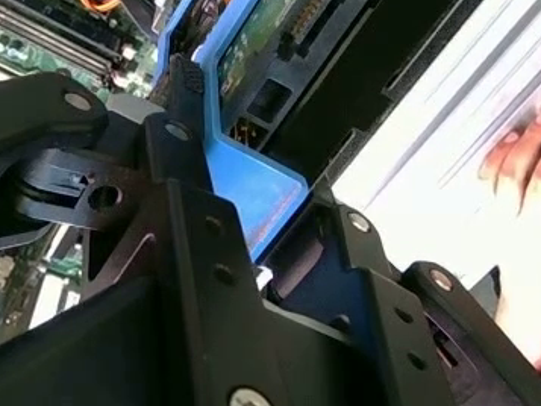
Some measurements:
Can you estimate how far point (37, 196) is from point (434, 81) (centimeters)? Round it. 39cm
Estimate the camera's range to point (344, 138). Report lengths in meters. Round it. 0.14m
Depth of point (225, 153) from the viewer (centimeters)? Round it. 12cm
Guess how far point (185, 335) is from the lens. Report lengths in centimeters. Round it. 7cm
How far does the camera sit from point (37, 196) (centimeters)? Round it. 10cm
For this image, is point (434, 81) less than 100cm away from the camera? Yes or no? yes
